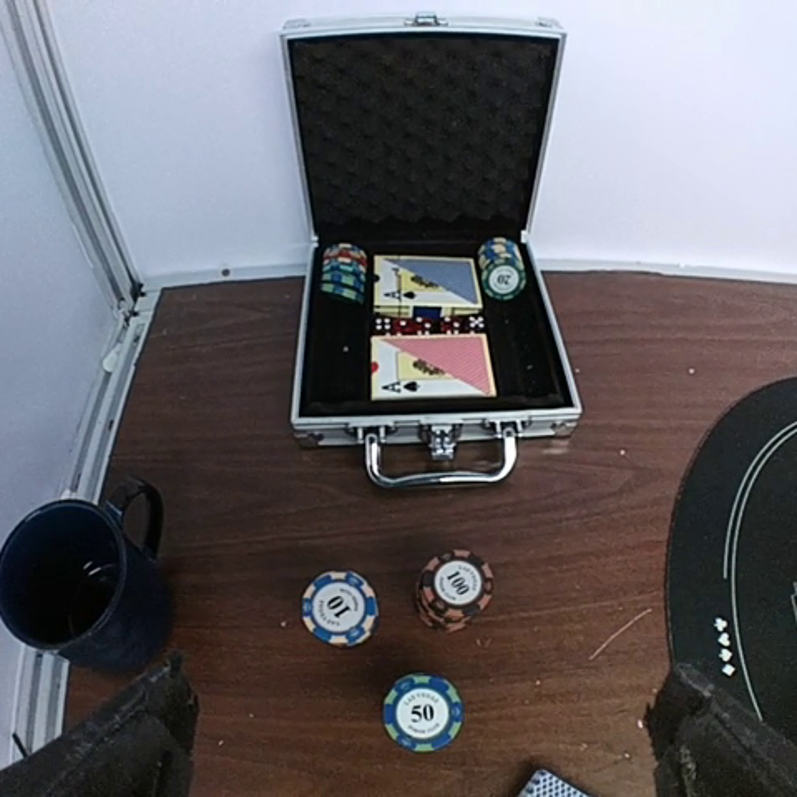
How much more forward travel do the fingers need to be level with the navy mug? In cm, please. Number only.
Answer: 17.5
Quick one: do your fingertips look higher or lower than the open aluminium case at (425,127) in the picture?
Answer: lower
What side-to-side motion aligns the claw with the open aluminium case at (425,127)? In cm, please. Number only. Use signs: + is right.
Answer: 0.3
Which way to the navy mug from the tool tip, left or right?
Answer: left
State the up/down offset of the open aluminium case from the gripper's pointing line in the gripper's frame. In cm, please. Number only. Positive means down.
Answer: -12.8
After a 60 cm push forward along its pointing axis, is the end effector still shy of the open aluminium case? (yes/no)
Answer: no
